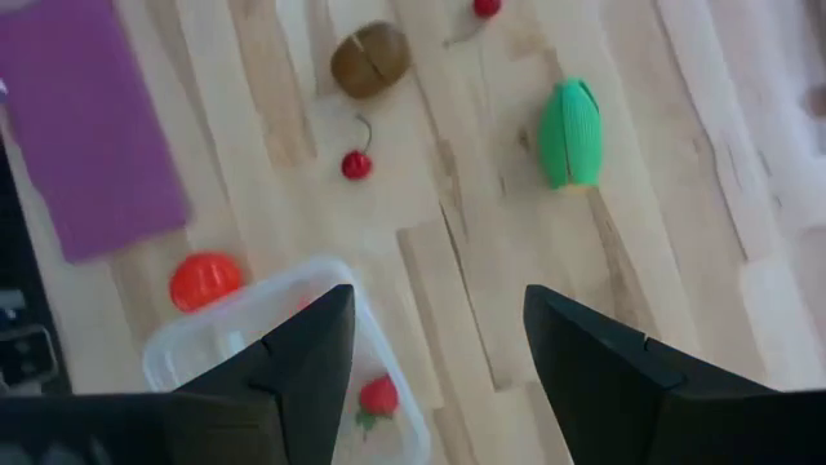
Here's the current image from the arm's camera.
For the red strawberry at (377, 395) versus the green oblong toy vegetable in the camera frame, the vertical direction is down.
In this photo, the way the green oblong toy vegetable must go, left or right, to reach the red strawberry at (377, 395) is left.
